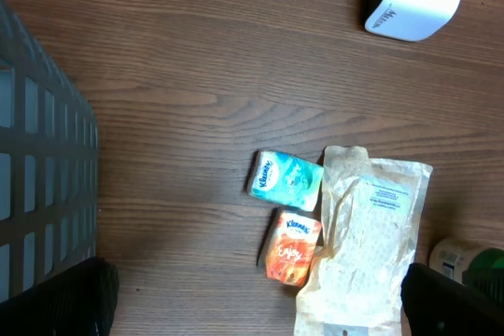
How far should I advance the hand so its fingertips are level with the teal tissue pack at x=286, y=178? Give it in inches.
around 8.6 in

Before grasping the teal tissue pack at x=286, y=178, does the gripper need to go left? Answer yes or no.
no

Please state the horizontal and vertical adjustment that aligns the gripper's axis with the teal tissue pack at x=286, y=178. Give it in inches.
1.2 in to the right, 3.2 in down

